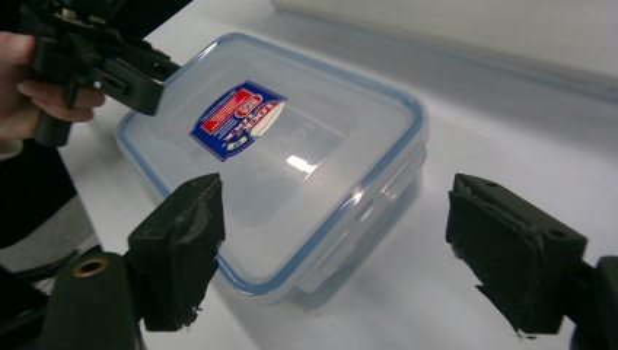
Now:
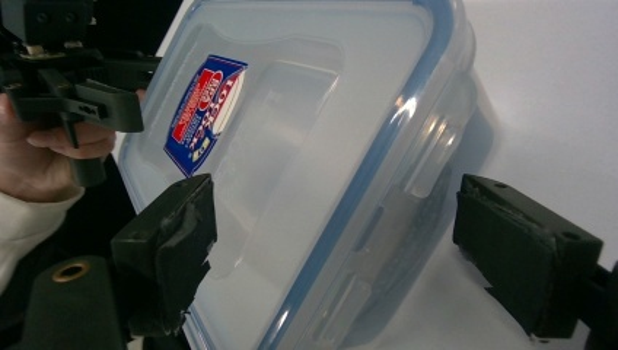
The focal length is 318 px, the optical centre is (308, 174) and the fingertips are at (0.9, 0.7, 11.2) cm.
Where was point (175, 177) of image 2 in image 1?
[204, 158]
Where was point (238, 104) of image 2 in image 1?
[276, 122]
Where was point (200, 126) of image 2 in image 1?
[236, 127]
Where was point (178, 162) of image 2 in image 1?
[209, 147]
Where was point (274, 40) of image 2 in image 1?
[308, 88]
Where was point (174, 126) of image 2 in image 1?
[204, 120]
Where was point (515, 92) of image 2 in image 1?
[433, 169]
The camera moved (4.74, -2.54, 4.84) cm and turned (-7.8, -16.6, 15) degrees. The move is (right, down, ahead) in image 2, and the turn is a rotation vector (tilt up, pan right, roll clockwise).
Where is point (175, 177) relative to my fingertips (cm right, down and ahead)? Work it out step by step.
Same point in image 1: (204, 158)
Lens distortion: small
Corrected for the turn = (204, 158) rotated by (7.8, 16.6, -15) degrees = (292, 131)
Disparity in x = 292 - 175 = 117 px
Pixels from centre = 292 - 308 = -16 px
Depth = (focal length · move right - pixels from centre · move ahead) / disparity = (318 · 4.74 - (-16) · 4.84) / 117 = (1507.32 - (-77.44)) / 117 = 1584.76 / 117 = 13.5 cm
Right of the camera = (x - centre x) · depth / focal length = (175 - 308) · 13.5 / 318 = -5.6 cm
Down from the camera = (y - centre y) · depth / focal length = (177 - 174) · 13.5 / 318 = 0.1 cm
Offset = (right, down, depth) - fingertips = (-5.6, 0.1, 13.5) - (0.9, 0.7, 11.2) = (-6.5, -0.6, 2.3) cm
Would the fingertips close on that exact spot? no
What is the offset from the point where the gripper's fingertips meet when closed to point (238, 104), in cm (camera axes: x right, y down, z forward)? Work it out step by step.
Same point in image 1: (276, 122)
Lens distortion: small
Corrected for the turn = (276, 122) rotated by (7.8, 16.6, -15) degrees = (350, 74)
Disparity in x = 350 - 238 = 112 px
Pixels from centre = 350 - 308 = 42 px
Depth = (focal length · move right - pixels from centre · move ahead) / disparity = (318 · 4.74 - 42 · 4.84) / 112 = (1507.32 - 203.28) / 112 = 1304.04 / 112 = 11.6 cm
Right of the camera = (x - centre x) · depth / focal length = (238 - 308) · 11.6 / 318 = -2.6 cm
Down from the camera = (y - centre y) · depth / focal length = (104 - 174) · 11.6 / 318 = -2.6 cm
Offset = (right, down, depth) - fingertips = (-2.6, -2.6, 11.6) - (0.9, 0.7, 11.2) = (-3.5, -3.3, 0.4) cm
Would the fingertips close on that exact spot? no
